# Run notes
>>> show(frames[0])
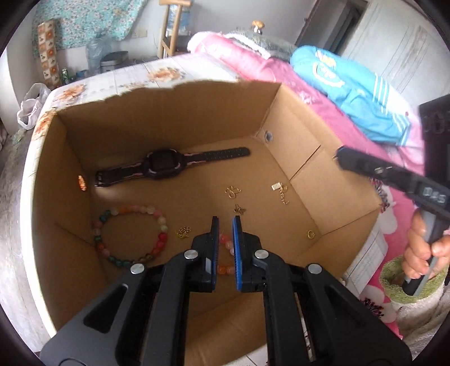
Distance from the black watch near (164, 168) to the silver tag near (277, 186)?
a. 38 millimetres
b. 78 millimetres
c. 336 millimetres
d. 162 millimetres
d. 162 millimetres
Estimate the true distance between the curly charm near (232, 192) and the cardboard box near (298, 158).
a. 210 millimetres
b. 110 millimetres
b. 110 millimetres
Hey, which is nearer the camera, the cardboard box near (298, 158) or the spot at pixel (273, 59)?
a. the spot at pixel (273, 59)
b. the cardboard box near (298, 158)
b. the cardboard box near (298, 158)
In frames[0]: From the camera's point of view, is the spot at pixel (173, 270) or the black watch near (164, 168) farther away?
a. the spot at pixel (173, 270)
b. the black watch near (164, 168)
b. the black watch near (164, 168)
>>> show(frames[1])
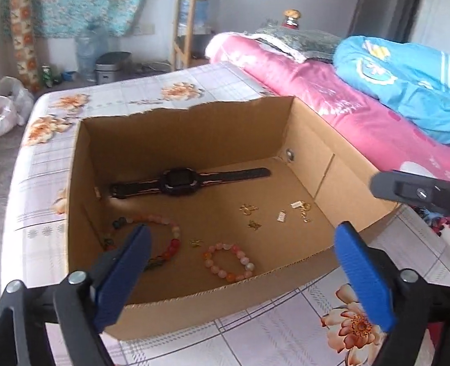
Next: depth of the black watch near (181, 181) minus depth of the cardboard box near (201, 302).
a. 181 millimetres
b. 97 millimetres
a. 181 millimetres
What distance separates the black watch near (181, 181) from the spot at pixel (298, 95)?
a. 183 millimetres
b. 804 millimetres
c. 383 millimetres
c. 383 millimetres
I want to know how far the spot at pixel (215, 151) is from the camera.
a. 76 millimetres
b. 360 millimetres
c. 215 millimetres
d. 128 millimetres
b. 360 millimetres
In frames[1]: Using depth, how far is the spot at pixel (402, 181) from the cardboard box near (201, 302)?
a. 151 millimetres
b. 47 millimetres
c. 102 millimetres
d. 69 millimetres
a. 151 millimetres
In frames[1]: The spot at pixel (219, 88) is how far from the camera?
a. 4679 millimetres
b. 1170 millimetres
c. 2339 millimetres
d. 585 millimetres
d. 585 millimetres
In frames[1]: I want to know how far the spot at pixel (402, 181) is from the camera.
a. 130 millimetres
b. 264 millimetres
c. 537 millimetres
a. 130 millimetres
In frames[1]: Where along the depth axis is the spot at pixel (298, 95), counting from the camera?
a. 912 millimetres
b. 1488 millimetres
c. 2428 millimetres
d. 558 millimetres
d. 558 millimetres
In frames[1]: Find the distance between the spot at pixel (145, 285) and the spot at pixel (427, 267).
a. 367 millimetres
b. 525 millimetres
a. 367 millimetres
